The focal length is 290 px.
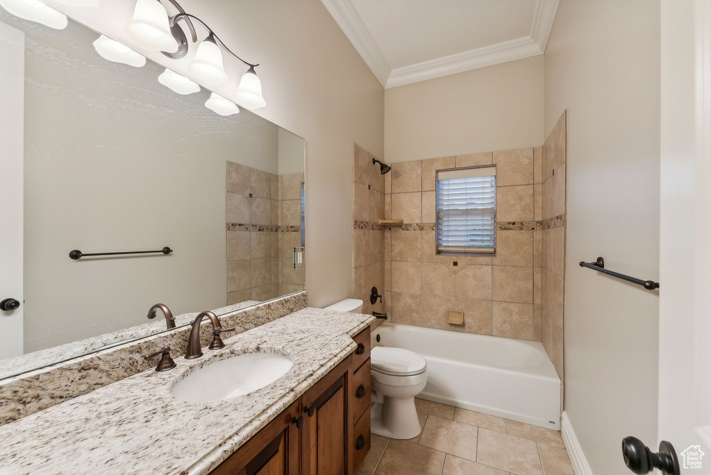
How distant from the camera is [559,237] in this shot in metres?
1.95

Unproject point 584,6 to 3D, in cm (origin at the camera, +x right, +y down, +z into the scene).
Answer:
(117, -118, 150)

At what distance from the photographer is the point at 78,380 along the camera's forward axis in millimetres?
791

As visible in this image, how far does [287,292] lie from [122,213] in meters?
0.90

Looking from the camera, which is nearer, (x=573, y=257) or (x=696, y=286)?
(x=696, y=286)

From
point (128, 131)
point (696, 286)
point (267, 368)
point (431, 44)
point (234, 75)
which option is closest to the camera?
point (696, 286)

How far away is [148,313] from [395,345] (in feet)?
7.23

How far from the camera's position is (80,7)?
2.79 feet

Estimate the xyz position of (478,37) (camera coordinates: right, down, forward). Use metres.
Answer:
(1.02, -1.66, 2.44)

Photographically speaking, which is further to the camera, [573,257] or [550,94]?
[550,94]

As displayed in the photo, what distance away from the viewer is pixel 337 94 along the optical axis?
2199 millimetres

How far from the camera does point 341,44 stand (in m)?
2.25

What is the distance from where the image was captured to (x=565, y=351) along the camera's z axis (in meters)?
1.85

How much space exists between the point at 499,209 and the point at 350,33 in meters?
1.92

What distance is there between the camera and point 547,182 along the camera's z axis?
230cm

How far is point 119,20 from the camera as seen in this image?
3.08ft

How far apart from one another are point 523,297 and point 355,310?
1533mm

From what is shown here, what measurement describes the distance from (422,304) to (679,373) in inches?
98.2

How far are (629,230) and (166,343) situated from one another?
169 centimetres

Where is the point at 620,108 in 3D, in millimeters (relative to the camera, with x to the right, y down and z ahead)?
(1008, -490, 1120)

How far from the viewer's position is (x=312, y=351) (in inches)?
43.0

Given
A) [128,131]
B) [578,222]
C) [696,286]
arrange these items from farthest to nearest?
[578,222]
[128,131]
[696,286]

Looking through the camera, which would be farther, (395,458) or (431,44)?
(431,44)
